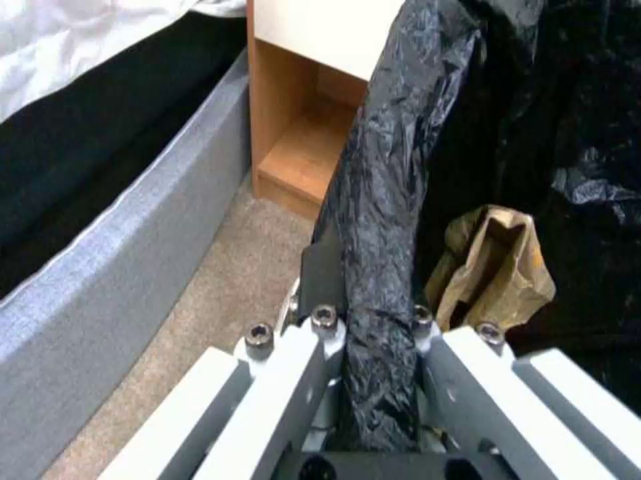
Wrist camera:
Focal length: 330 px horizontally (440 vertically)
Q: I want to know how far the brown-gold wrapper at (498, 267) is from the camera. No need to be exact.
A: Approximately 21cm
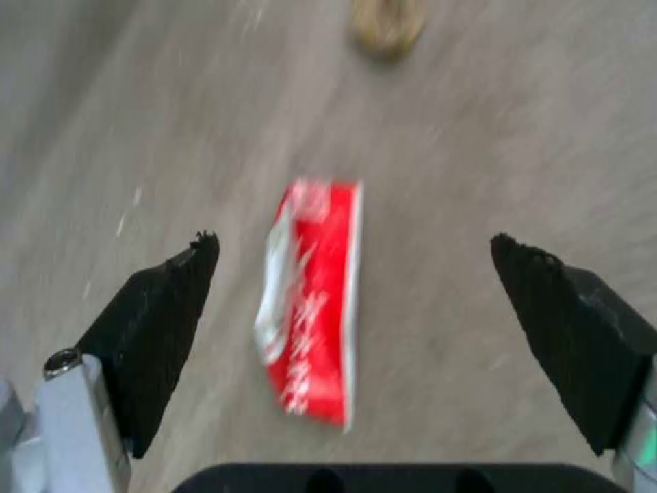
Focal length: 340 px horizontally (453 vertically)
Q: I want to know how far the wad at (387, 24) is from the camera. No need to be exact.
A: Approximately 35cm
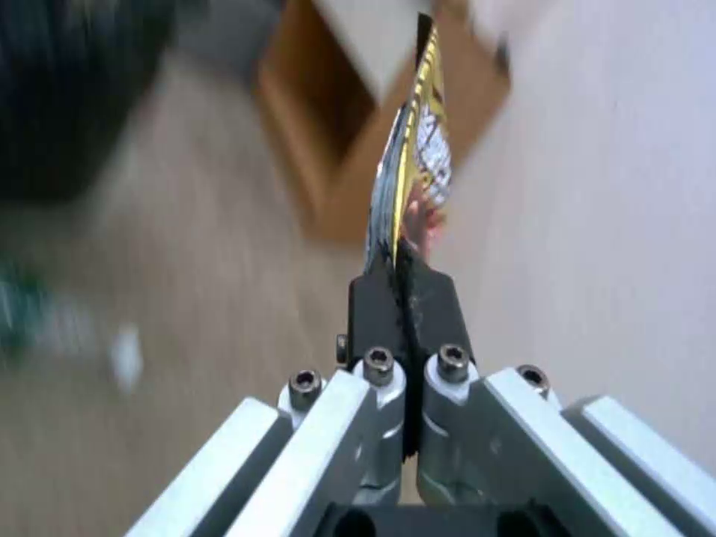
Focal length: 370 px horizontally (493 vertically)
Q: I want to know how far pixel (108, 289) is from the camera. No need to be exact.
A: Approximately 46cm
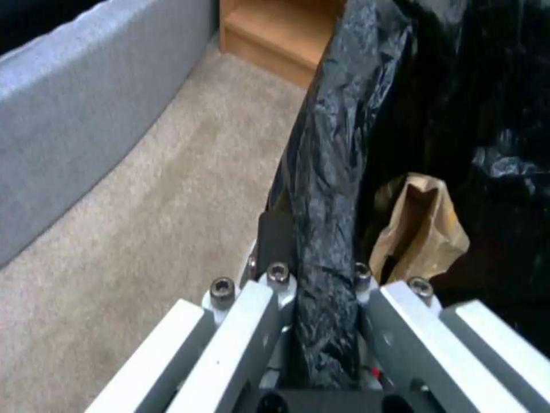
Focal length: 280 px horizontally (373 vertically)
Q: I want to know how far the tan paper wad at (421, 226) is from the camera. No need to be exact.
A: Approximately 21cm
